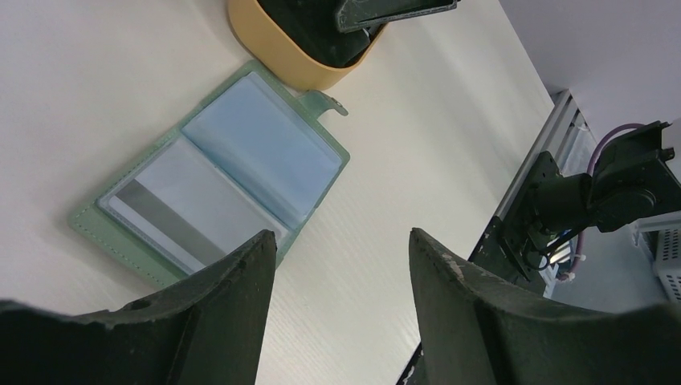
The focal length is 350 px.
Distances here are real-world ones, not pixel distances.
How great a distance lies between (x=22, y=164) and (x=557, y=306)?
0.224 metres

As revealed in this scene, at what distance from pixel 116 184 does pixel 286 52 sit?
0.434ft

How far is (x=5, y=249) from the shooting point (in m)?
0.156

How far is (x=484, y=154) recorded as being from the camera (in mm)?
408

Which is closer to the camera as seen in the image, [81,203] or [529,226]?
[81,203]

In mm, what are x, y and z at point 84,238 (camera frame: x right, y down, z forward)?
(-132, 23, 173)

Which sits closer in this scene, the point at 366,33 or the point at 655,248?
the point at 366,33

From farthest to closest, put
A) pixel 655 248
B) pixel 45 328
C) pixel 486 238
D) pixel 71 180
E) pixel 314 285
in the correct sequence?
pixel 655 248 → pixel 486 238 → pixel 314 285 → pixel 71 180 → pixel 45 328

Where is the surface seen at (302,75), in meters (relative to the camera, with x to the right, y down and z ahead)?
(-0.031, -0.085, 0.248)

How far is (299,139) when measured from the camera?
25.5 centimetres

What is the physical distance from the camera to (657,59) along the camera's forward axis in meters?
0.525

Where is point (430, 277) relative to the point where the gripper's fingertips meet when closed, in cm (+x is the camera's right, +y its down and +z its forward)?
(2.9, 0.8, -3.9)

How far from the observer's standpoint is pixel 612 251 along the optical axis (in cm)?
56.5

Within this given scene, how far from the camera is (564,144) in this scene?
550 mm

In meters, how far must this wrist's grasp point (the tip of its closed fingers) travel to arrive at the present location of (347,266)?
0.117

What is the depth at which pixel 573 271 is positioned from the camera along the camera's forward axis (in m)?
0.455

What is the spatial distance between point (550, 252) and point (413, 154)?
0.766 feet

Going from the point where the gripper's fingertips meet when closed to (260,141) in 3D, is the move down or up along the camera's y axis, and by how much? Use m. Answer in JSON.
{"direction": "up", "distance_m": 0.054}

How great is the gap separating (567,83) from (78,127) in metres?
0.709

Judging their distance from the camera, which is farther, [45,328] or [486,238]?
[486,238]

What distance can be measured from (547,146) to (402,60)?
29.3 cm

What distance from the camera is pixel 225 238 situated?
0.667 ft

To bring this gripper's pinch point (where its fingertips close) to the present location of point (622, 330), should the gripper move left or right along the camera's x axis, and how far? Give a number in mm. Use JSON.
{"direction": "right", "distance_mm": 33}

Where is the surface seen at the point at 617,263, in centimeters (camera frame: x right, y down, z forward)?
(44.7, 11.5, 56.5)

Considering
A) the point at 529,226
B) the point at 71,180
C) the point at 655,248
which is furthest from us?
the point at 655,248

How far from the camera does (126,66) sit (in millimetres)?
202

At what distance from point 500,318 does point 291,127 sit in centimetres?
21.6
